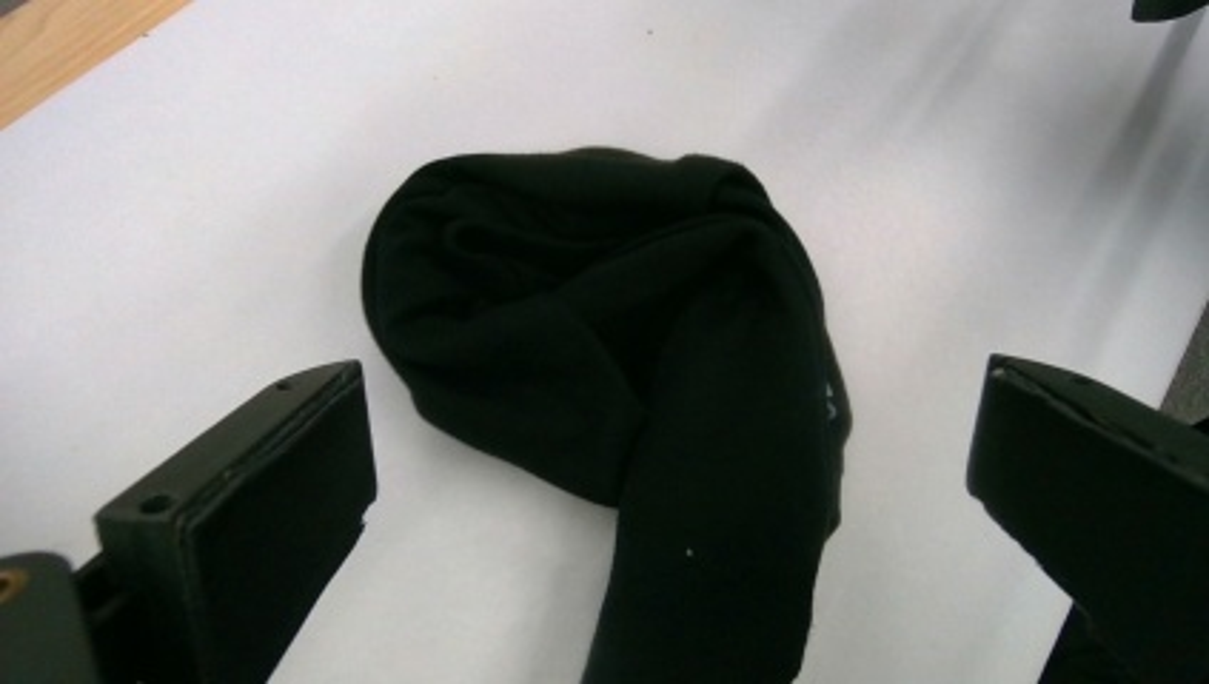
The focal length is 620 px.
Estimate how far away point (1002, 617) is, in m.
0.236
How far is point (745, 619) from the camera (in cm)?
20.2
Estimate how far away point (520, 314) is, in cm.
22.4
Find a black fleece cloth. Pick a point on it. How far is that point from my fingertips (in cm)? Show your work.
Where the fingertips would meet: at (657, 383), depth ≈ 11.4 cm
Black fleece cloth: at (594, 300), depth ≈ 23.1 cm
Forward = object depth − fingertip depth = 23.1 − 11.4 = 11.7 cm
Right of the fingertips ≈ -1.3 cm
Down from the fingertips ≈ -2.3 cm
Total distance = √(forward² + right² + down²) = √(11.7² + (-1.3)² + (-2.3)²) = 12.0 cm
